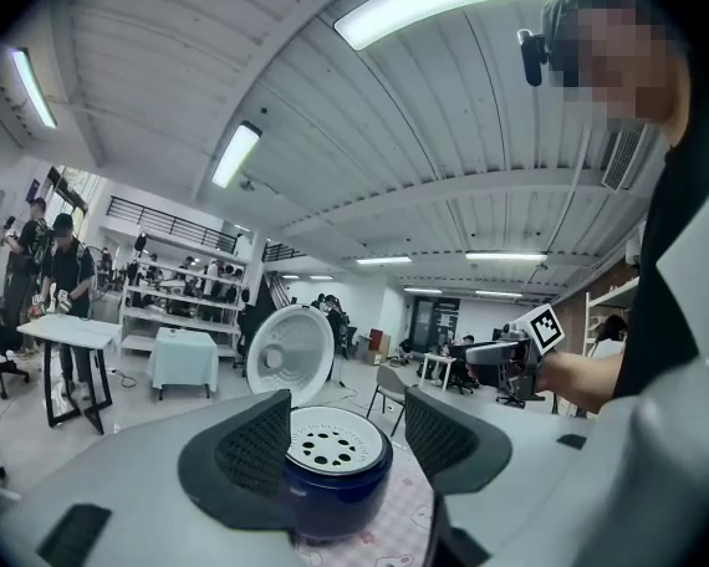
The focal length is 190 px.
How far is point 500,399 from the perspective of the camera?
301.1 cm

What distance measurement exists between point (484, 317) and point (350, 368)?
375.3 centimetres

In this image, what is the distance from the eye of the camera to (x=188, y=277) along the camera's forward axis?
2.496 m

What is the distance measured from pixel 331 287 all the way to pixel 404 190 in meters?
3.539

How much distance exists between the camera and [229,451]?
0.042 meters

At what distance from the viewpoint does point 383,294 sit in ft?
16.119

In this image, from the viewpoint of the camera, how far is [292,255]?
17.084 feet

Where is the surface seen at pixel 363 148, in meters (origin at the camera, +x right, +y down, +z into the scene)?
(0.107, -1.394, 1.739)

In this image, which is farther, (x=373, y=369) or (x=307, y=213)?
(x=373, y=369)

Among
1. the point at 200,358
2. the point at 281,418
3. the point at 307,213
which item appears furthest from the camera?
the point at 307,213

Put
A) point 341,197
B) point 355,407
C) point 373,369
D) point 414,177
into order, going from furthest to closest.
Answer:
point 373,369
point 341,197
point 355,407
point 414,177

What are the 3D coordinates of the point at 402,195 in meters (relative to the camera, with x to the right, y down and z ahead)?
(0.600, -1.099, 2.238)

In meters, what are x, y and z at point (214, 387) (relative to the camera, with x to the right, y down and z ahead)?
(-1.524, 1.119, 1.575)

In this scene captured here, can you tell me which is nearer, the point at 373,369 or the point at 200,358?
the point at 200,358

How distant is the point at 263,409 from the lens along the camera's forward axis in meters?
0.066

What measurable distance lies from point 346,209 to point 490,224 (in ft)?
7.152

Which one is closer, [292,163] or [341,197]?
[292,163]

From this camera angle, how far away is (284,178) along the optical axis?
2.355 m

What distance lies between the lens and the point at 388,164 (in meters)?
1.904

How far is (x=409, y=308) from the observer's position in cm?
512.9

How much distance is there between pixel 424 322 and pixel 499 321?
204.0 cm

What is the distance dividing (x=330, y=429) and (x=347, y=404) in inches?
96.13

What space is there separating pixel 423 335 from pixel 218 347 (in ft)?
15.723
